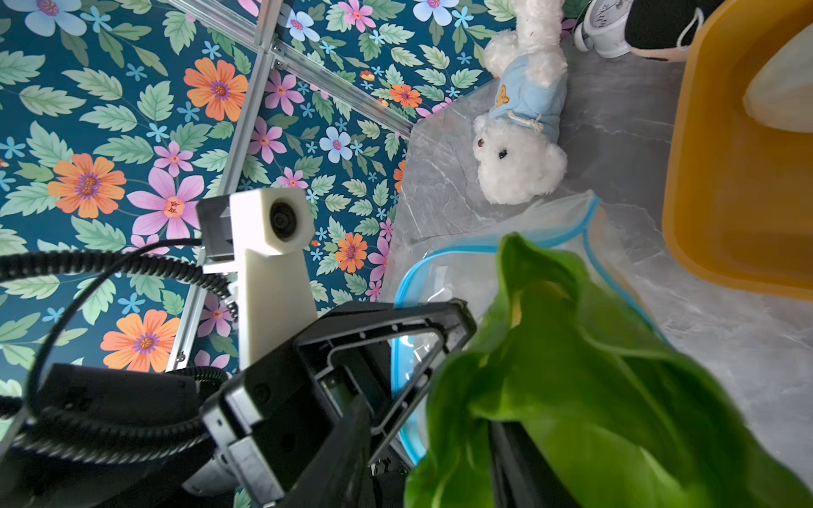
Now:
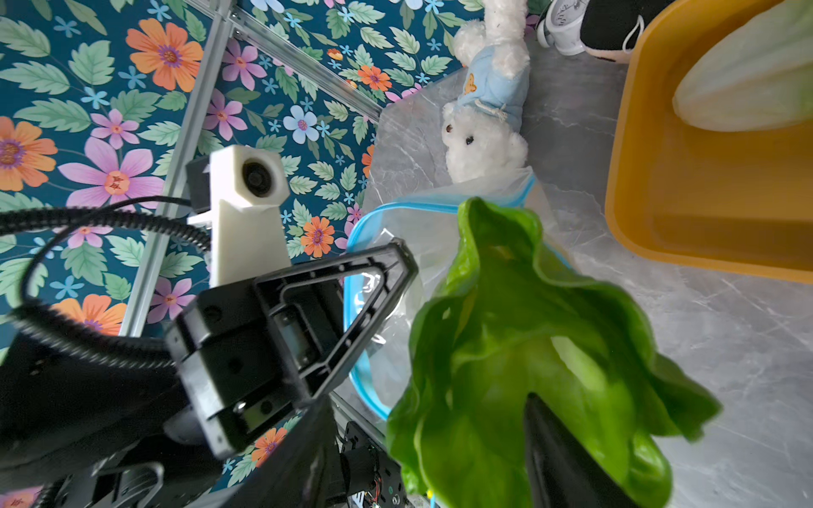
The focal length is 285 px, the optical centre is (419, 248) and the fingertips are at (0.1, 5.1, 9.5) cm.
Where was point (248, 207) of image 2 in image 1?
[275, 255]
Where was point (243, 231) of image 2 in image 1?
[270, 281]
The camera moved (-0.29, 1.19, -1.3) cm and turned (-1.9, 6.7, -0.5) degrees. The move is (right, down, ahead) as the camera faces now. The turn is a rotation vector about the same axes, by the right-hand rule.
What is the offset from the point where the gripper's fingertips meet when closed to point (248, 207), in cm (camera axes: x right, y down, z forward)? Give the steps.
Same point in image 1: (275, 255)
Lens distortion: small, but non-square pixels can throw off triangulation
Depth ≈ 16.0 cm
Right of the camera ≈ -9.7 cm
Down from the camera ≈ -2.1 cm
From the fingertips = (right, down, depth) − fingertips = (-9.7, -2.1, 16.0) − (0.1, 5.1, 9.5) = (-9.8, -7.2, 6.5) cm
Between the fingers? no
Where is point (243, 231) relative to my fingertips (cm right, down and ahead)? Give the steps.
Same point in image 1: (270, 281)
Lens distortion: small, but non-square pixels can throw off triangulation
Depth ≈ 16.0 cm
Right of the camera = (x − centre x) × depth / focal length = (243 − 419) × 16.0 / 285 = -9.9 cm
Down from the camera = (y − centre y) × depth / focal length = (231 − 248) × 16.0 / 285 = -1.0 cm
From the fingertips = (right, down, depth) − fingertips = (-9.9, -1.0, 16.0) − (0.1, 5.1, 9.5) = (-10.0, -6.1, 6.5) cm
Between the fingers? no
